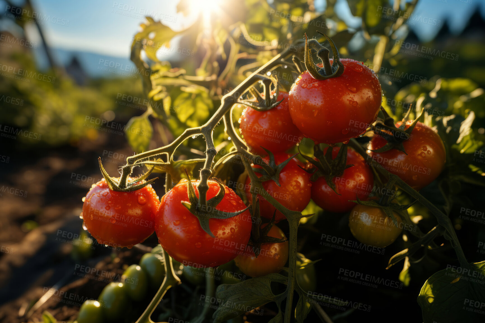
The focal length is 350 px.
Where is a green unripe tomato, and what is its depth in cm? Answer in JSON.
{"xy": [305, 273], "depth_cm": 33.8}
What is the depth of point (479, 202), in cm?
36.9
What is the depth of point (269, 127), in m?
0.265
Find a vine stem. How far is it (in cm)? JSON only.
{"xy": [422, 200], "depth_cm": 25.1}
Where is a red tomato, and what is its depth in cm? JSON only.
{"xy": [191, 231], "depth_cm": 22.6}
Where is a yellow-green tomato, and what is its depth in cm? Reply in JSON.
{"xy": [374, 225], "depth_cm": 26.3}
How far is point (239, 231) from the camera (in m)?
0.233
